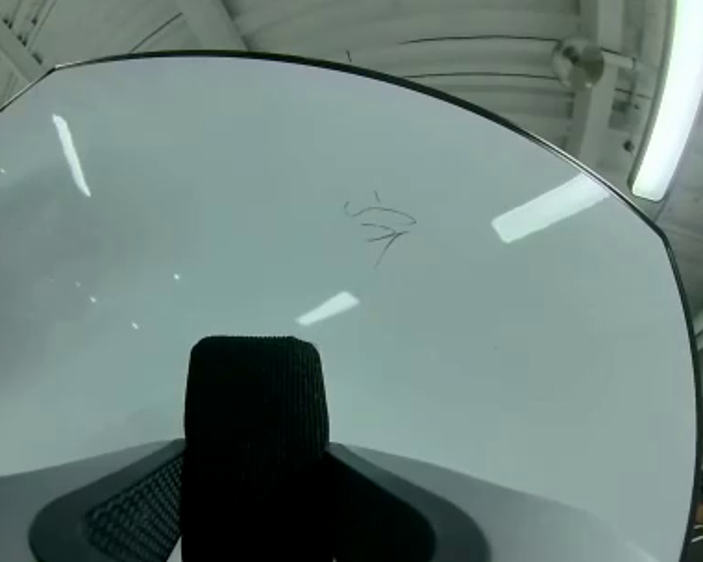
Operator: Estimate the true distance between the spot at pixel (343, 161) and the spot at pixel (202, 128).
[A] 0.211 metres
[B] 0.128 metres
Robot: B
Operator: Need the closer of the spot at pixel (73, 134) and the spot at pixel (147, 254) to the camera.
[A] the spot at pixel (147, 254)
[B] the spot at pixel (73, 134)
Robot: A
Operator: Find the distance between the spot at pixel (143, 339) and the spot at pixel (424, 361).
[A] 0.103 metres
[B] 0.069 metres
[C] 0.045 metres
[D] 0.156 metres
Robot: D
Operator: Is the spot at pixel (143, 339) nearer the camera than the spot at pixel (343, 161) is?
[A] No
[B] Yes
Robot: B
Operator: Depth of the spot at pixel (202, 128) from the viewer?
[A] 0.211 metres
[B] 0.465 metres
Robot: A
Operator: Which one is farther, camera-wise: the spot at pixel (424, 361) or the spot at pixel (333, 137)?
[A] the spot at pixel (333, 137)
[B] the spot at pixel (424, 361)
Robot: A
